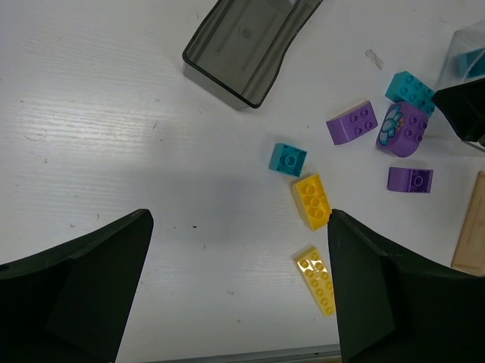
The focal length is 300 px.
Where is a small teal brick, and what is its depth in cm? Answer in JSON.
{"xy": [288, 159], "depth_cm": 34.0}
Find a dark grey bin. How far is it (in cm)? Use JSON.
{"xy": [246, 45], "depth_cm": 32.0}
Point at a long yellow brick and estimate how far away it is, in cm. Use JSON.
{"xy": [317, 278], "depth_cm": 37.7}
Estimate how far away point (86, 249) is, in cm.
9.5
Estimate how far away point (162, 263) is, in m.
0.329
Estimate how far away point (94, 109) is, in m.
0.290
